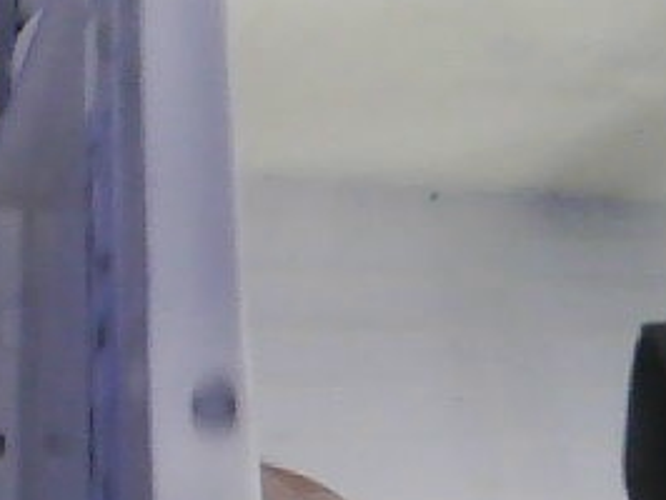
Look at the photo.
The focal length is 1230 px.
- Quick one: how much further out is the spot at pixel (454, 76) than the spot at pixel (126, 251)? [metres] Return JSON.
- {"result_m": 0.205}
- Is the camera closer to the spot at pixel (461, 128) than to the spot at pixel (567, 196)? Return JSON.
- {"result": true}
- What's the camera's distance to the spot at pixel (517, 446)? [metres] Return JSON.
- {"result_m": 0.438}
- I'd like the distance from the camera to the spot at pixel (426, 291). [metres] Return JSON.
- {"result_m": 0.443}
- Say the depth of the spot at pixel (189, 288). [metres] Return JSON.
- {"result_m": 0.159}
